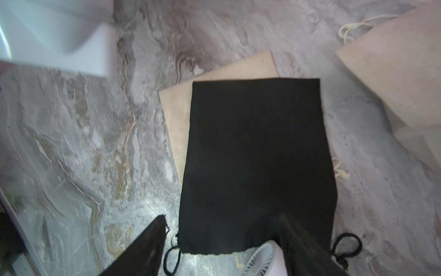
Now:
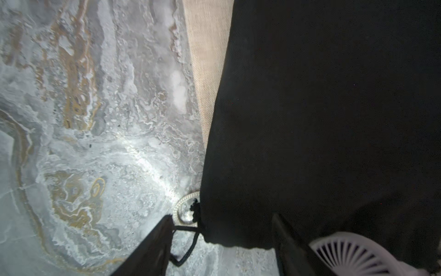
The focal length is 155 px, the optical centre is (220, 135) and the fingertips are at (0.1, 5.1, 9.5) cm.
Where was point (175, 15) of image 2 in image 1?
[165, 135]
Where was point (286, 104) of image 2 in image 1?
[218, 169]
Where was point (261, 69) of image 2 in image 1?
[203, 155]
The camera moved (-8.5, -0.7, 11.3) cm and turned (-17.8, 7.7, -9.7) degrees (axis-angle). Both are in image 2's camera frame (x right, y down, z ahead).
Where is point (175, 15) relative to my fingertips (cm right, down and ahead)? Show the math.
Match in image 1: (165, 135)
Lens distortion: small, but non-square pixels can throw off triangulation
Depth by eye ≈ 12.5 cm
Right of the camera ≈ -3.7 cm
Down from the camera ≈ -9.0 cm
Offset = (right, down, depth) - fingertips = (-3.7, -9.0, 12.5) - (0.1, 5.1, 9.5) = (-3.8, -14.1, 3.0) cm
Between the fingers? no
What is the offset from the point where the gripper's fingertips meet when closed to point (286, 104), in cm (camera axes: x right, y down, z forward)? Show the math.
Match in image 1: (218, 169)
Lens distortion: small
Corrected for the turn = (218, 169) rotated by (17.8, -7.7, 9.7) degrees = (196, 118)
Disparity in x = 196 - 286 = -90 px
Pixels from centre = 196 - 220 = -24 px
Depth = (focal length × move right - pixels from centre × move ahead) / disparity = (155 × (-8.5) - (-24) × 11.3) / (-90) = (-1317.5 - (-271.2)) / (-90) = -1046.3 / (-90) = 11.6 cm
Right of the camera = (x - centre x) × depth / focal length = (286 - 220) × 11.6 / 155 = 4.9 cm
Down from the camera = (y - centre y) × depth / focal length = (104 - 135) × 11.6 / 155 = -2.3 cm
Offset = (right, down, depth) - fingertips = (4.9, -2.3, 11.6) - (0.1, 5.1, 9.5) = (4.8, -7.4, 2.1) cm
Between the fingers? no
